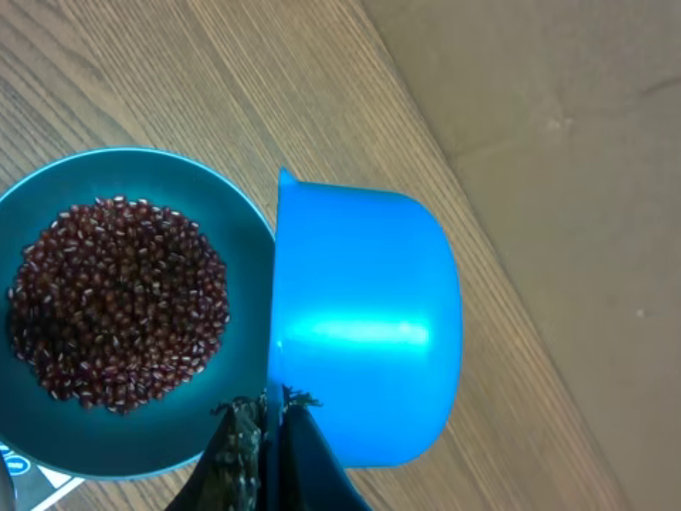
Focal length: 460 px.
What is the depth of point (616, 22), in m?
0.303
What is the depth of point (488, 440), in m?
0.470
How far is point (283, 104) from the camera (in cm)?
39.3
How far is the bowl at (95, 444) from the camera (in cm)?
23.1
